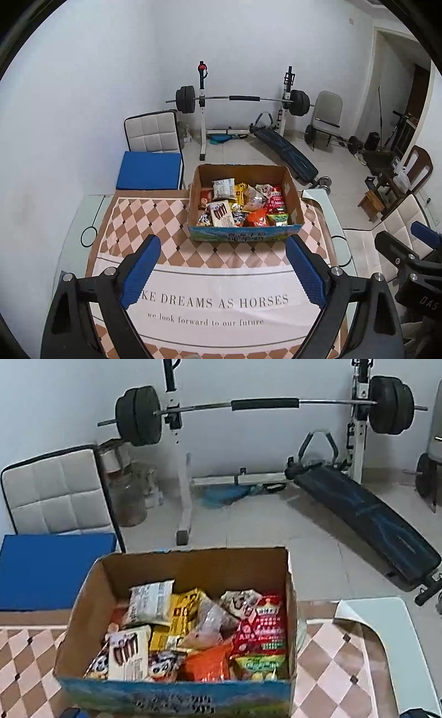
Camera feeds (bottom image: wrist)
Question: how far away is the checked cloth at 343,697 from the camera in this shot
Use centimetres.
Answer: approximately 48.9 centimeters

Question: How far from the camera would you say the open cardboard box at 79,624 is, in centimetres?
Answer: approximately 52.5 centimeters

Question: What's the camera's distance to the spot at 143,707, in centimetres?
Answer: approximately 47.1 centimeters

